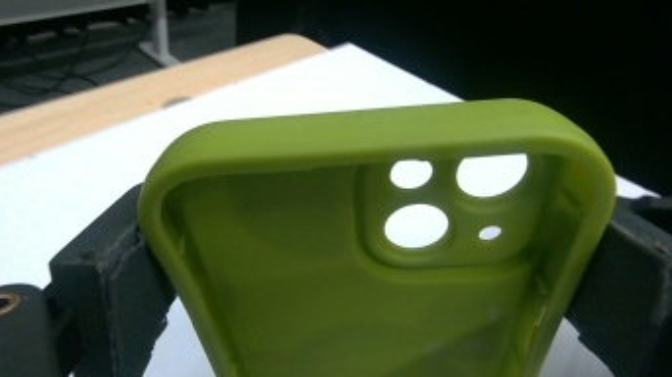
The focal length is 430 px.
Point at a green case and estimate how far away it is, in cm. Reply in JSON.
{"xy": [346, 319], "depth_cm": 9.4}
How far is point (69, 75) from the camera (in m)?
1.629
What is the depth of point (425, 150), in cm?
6.4
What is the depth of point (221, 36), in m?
2.110
